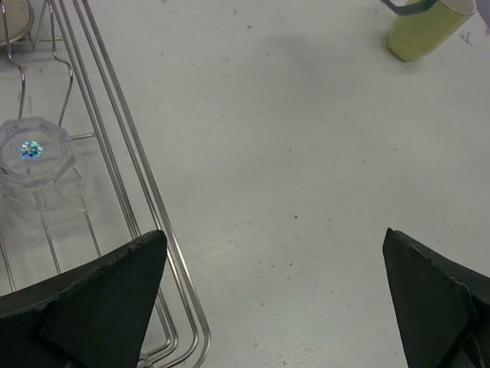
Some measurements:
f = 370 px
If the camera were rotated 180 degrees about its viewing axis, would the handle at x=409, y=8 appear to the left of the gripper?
Yes.
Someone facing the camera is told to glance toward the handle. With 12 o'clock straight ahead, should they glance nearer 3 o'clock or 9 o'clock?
9 o'clock.
